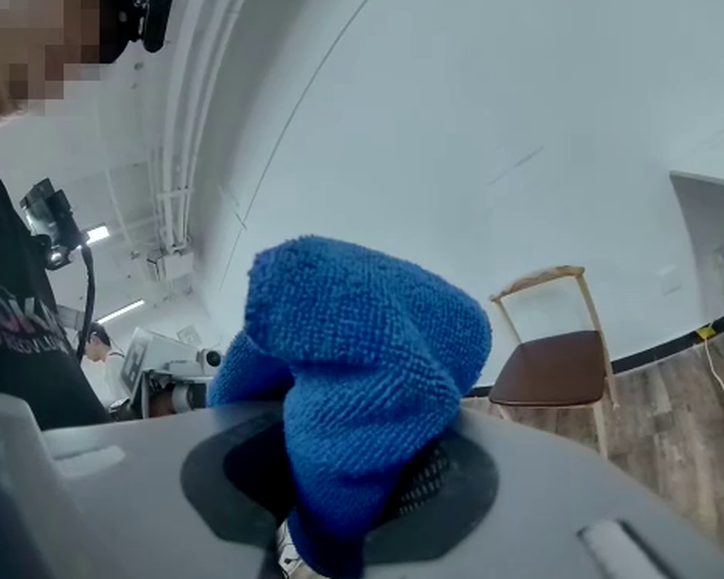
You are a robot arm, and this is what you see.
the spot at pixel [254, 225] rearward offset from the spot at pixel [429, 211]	1.03 meters
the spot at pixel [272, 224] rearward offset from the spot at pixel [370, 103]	0.94 meters
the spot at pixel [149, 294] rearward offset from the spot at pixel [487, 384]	2.53 meters
